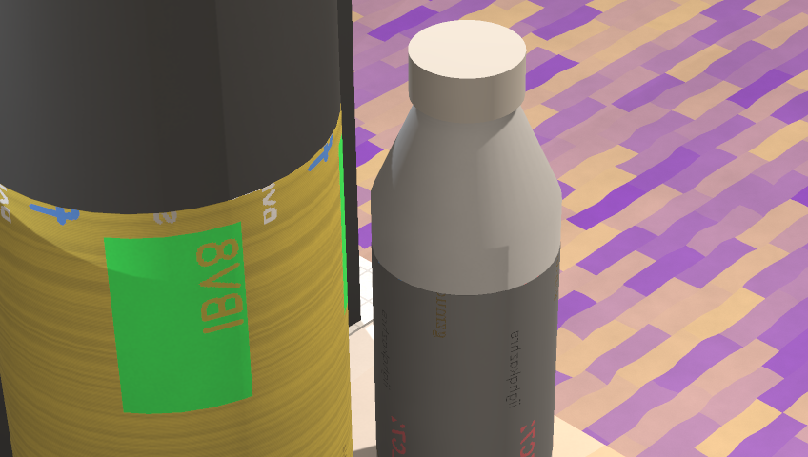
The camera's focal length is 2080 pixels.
true distance the bottle at (465,257) to point (437,398):
1.9in
more distant: point (676,292) or the bottle at (465,257):
point (676,292)
viewer distance to point (48,356):
18.9in
